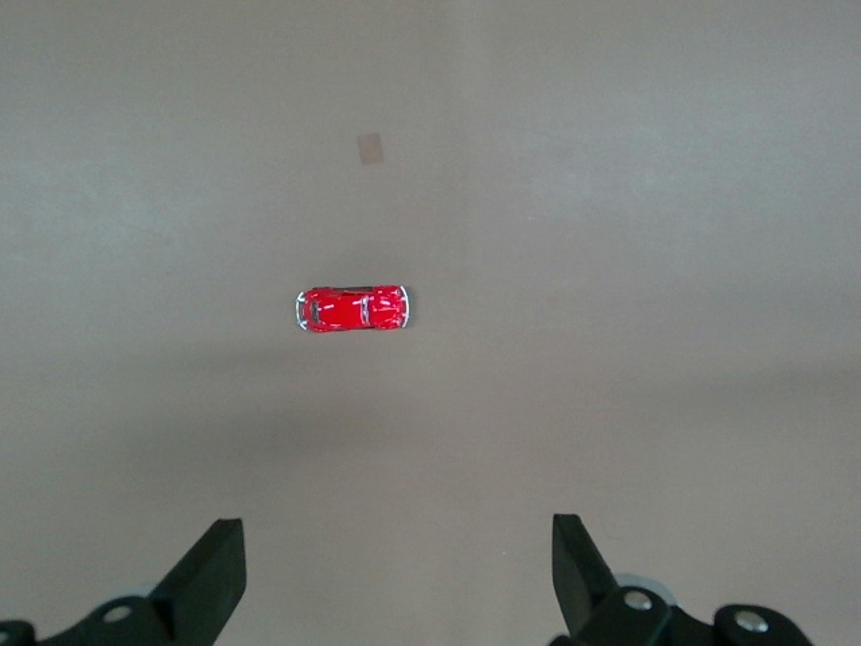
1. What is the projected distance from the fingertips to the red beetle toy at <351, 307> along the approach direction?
36.6 centimeters
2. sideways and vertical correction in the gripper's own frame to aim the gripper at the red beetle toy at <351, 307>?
7.3 centimeters to the left, 5.2 centimeters up
